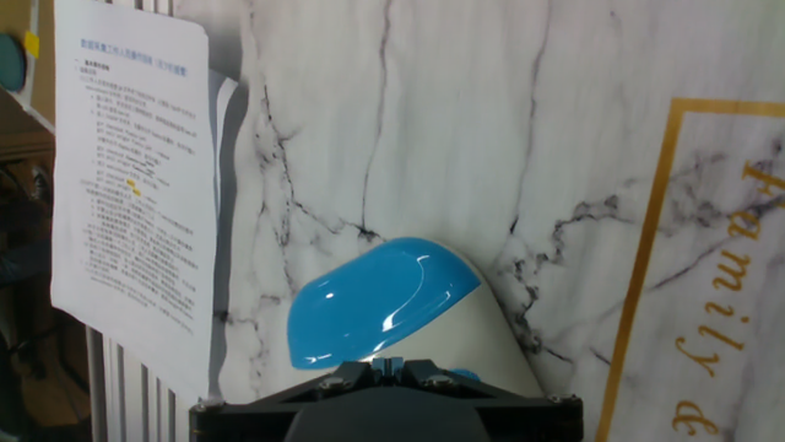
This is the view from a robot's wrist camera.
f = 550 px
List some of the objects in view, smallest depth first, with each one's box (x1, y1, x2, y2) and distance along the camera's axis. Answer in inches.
1. blue and white plastic container: [287, 238, 542, 397]; 11.6 in
2. white printed paper sheet: [52, 0, 216, 403]; 18.8 in

